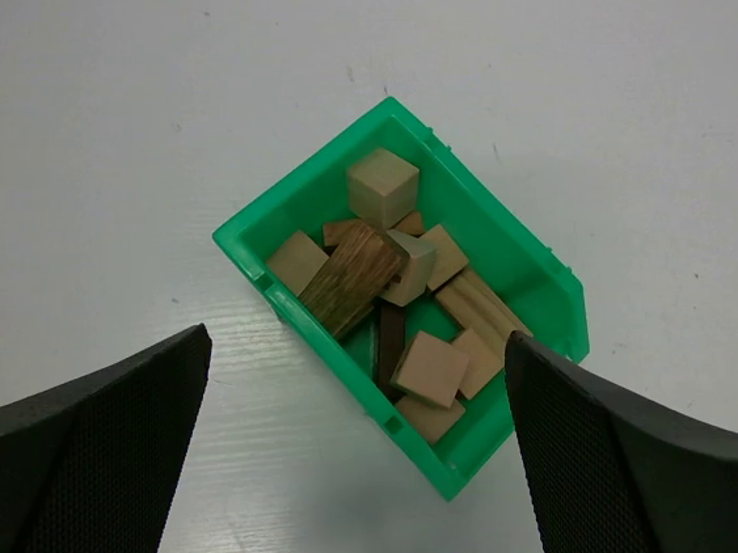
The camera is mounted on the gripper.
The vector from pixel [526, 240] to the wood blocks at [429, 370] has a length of 3.2in.
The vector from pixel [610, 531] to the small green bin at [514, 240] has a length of 7.5in.
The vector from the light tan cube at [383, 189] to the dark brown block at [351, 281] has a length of 2.1in.
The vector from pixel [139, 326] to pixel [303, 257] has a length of 4.3in.
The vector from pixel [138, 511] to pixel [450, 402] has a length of 6.7in.
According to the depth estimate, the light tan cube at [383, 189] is 10.7in from the camera.
